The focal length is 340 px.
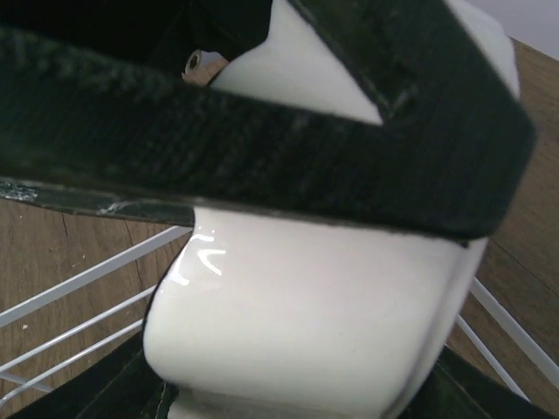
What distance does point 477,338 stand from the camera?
0.24m

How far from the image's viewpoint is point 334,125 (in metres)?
0.03

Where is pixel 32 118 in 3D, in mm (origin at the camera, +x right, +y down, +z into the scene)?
(-21, -8, 28)

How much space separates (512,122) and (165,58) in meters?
0.07

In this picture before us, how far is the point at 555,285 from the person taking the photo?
259 mm

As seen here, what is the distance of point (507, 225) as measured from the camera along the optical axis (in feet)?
0.96

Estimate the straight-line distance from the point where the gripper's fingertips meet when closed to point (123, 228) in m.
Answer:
0.32

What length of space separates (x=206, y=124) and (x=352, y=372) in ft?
0.17

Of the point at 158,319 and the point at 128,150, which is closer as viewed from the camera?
the point at 128,150

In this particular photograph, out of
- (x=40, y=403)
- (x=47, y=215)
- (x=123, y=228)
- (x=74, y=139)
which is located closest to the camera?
(x=74, y=139)

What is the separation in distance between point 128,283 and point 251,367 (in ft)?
0.98

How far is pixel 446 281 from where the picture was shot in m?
0.06

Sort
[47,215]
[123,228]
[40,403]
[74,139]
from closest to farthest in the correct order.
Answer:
[74,139] → [40,403] → [123,228] → [47,215]

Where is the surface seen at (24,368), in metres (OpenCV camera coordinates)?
(-0.222, 0.140, 0.296)

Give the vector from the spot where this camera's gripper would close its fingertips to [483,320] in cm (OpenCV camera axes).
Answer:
(15.3, 5.0, 15.9)

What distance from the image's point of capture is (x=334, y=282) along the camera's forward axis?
0.192 feet

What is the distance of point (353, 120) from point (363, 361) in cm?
4.6

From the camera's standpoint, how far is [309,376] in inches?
2.41

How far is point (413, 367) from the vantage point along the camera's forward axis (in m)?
0.06

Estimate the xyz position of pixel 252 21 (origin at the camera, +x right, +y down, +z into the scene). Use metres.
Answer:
(-0.005, -0.036, 0.065)

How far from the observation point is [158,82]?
0.03m

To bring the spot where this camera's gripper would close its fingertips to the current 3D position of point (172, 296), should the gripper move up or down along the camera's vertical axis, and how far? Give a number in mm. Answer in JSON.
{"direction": "up", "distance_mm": 19}

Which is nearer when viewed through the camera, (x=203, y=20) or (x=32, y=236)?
(x=203, y=20)

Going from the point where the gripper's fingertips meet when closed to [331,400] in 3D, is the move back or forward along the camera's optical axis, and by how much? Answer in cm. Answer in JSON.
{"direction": "back", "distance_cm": 3.2}

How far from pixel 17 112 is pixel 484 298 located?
0.997ft

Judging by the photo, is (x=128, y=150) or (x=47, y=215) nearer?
(x=128, y=150)
